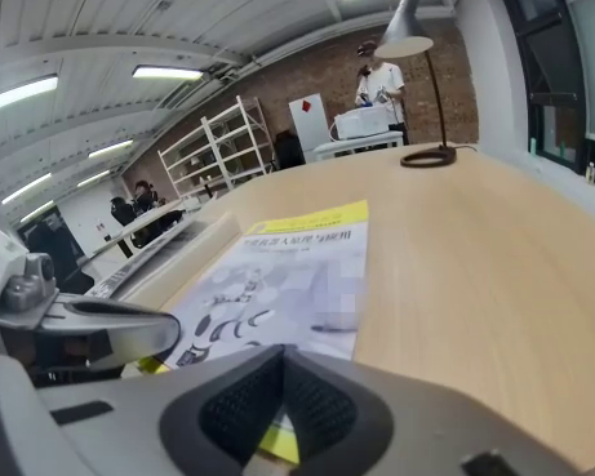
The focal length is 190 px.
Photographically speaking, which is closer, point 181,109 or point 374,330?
point 374,330

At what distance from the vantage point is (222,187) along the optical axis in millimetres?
4786

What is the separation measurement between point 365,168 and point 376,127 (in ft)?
4.68

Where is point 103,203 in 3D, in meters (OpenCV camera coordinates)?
(-6.594, -1.331, 4.850)

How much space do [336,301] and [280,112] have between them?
429.7 centimetres

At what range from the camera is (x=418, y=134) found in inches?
114.69

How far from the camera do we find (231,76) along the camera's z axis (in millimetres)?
3122

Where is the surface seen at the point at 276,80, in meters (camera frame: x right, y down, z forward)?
(-0.349, -3.076, 3.231)

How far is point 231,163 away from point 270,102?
65.23 inches

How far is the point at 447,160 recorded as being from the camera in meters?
0.41

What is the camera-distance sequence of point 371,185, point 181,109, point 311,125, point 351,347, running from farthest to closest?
point 181,109 → point 311,125 → point 371,185 → point 351,347

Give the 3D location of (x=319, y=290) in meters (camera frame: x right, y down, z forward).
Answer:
(0.020, 0.048, 0.172)

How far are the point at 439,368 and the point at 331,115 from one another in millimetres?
4014

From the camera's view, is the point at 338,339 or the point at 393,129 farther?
the point at 393,129

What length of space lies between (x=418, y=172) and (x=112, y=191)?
27.696 feet

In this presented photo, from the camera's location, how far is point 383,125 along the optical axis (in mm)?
1620

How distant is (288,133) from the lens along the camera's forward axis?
359.8 centimetres

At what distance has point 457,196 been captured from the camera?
26.1 cm

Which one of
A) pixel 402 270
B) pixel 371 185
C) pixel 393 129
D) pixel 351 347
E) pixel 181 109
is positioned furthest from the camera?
pixel 181 109

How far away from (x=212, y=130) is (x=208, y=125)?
0.65 meters

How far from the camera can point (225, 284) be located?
220mm

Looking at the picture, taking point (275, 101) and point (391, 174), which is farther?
point (275, 101)

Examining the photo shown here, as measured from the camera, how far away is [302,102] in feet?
9.18
